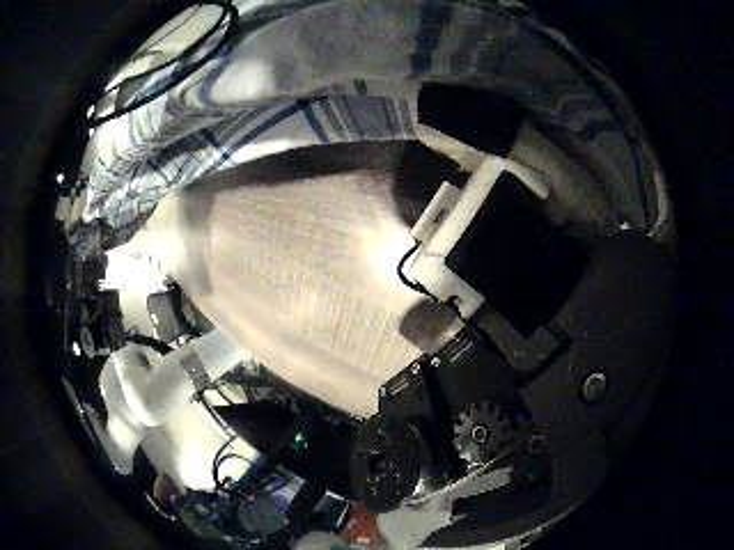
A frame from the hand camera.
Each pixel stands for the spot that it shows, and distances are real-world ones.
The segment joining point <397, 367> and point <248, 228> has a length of 18 cm.
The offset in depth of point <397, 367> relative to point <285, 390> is -23 cm.
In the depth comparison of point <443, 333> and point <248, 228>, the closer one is point <443, 333>.
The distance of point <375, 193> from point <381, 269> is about 5 cm.
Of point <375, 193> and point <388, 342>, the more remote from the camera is point <388, 342>.
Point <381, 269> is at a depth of 11 cm.
